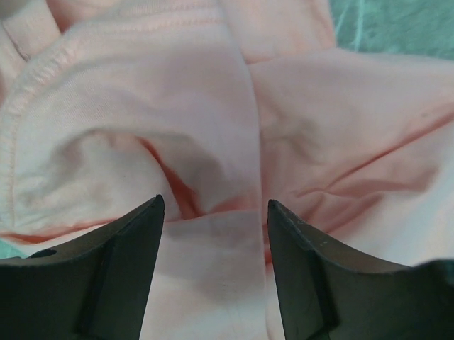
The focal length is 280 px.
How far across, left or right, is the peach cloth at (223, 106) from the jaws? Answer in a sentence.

With respect to the gripper tips, the lateral displacement of the peach cloth at (223, 106) is 4 millimetres to the right.

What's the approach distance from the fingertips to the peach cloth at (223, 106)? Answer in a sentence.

The along-axis distance from the fingertips to the peach cloth at (223, 106) works out to 45 millimetres.

